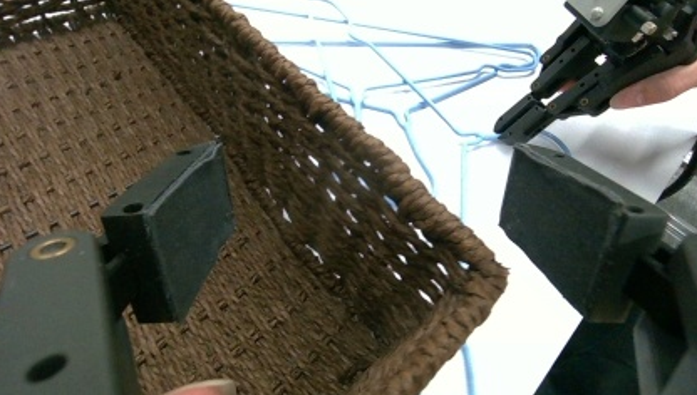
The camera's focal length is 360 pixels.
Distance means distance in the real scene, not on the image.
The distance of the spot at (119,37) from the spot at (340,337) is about 0.307 m.
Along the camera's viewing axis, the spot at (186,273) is 0.081 m out.
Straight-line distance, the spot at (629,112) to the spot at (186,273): 0.460 m.
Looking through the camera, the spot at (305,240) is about 0.219 m away.
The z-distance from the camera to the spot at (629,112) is 0.381 m.
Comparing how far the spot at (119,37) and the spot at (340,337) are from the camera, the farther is the spot at (119,37).
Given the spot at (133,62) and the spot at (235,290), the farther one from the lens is the spot at (133,62).
